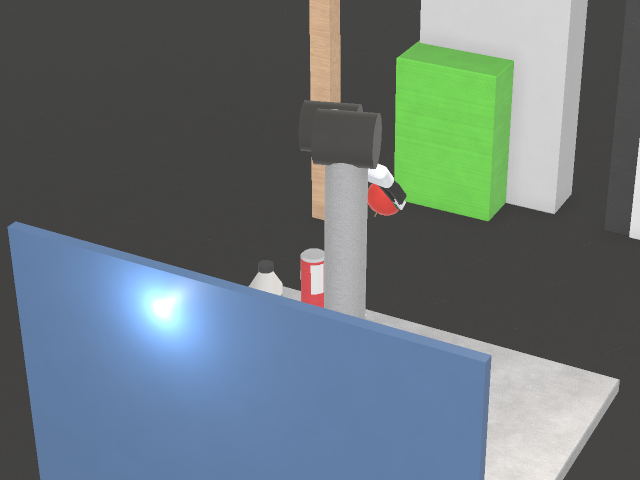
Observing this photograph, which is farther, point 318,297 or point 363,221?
point 318,297

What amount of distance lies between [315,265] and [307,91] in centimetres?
322.2

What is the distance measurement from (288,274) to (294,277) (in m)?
0.03

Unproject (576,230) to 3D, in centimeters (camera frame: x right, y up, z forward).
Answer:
(86.9, 3.2, 497.9)

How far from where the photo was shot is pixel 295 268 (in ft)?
15.67

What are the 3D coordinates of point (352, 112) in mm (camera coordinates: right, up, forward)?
(49, 192, 2218)

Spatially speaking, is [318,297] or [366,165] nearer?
[366,165]

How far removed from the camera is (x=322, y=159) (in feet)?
7.28

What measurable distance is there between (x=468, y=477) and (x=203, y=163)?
3.51 metres

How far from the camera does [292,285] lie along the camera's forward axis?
184.38 inches

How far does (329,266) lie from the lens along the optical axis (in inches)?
90.82

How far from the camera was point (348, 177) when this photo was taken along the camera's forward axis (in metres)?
2.23

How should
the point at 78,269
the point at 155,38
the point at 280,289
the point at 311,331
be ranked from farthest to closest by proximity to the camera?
the point at 155,38 → the point at 280,289 → the point at 78,269 → the point at 311,331

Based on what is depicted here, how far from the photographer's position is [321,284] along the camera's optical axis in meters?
2.89

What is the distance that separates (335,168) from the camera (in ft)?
7.31

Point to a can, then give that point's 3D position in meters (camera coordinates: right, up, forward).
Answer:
(312, 277), at (-0.015, -0.073, 2.880)

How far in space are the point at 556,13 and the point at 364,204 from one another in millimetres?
2657

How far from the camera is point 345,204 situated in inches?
88.51
